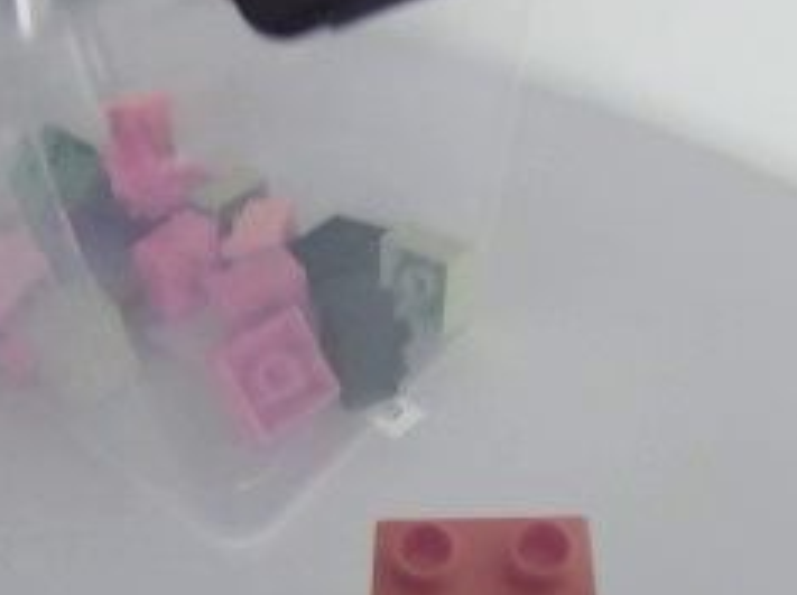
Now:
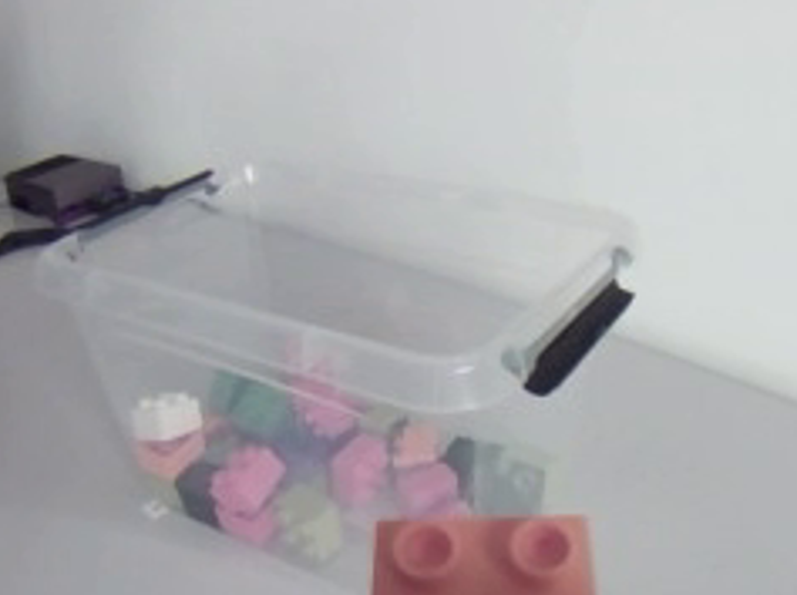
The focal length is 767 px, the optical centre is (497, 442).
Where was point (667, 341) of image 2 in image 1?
[678, 118]
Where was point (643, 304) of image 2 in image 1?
[648, 66]
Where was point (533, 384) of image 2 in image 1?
[256, 5]
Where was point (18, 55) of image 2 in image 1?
out of view
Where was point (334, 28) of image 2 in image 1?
out of view
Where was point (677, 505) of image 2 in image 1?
[669, 339]
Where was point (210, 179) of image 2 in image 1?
out of view
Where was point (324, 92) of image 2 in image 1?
out of view
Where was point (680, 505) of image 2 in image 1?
[674, 340]
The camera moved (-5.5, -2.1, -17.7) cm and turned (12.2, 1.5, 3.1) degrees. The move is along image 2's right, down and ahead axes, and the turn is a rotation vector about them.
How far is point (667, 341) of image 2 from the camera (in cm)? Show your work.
Match in image 1: (678, 118)
Lens distortion: too large to triangulate
Depth ~ 63.6 cm
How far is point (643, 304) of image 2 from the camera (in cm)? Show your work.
Match in image 1: (648, 66)
Lens distortion: too large to triangulate
Depth ~ 63.4 cm
